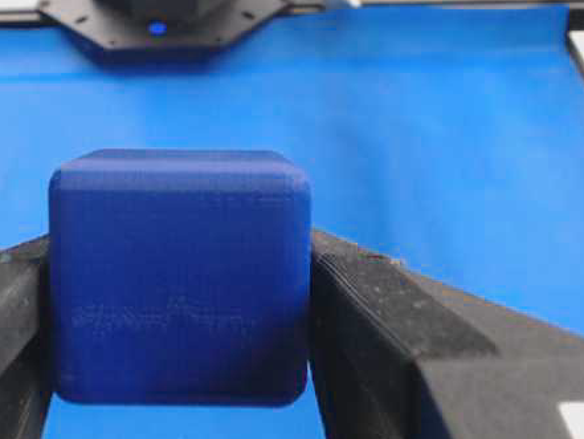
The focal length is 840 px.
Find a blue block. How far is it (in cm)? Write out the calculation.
Pixel: (178, 279)
Endpoints: (49, 278), (309, 278)
Span in the image = 309 − 49 = 260 px
Physical span ≈ 4.2 cm
Distance = focal length × physical span / span in the image = 840 × 4.2 / 260 = 13.6 cm
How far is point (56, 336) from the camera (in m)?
0.140
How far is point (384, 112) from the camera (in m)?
0.591
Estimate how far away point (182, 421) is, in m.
0.435
